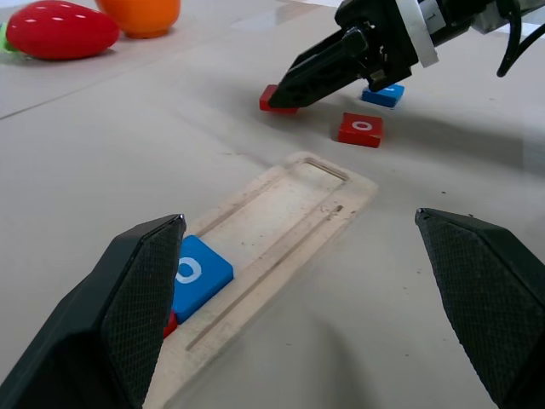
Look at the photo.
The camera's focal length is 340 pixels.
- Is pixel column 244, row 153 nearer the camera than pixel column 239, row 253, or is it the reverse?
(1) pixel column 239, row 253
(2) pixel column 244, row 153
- 1
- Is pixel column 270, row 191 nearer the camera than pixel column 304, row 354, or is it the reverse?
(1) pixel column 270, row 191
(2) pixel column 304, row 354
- 2
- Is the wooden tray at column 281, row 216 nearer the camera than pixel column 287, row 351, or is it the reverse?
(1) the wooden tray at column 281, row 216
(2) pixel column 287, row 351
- 2
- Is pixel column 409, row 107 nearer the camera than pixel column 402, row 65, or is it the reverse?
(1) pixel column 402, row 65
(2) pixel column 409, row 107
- 1
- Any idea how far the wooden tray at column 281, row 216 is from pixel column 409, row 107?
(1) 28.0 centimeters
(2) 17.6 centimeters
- 2
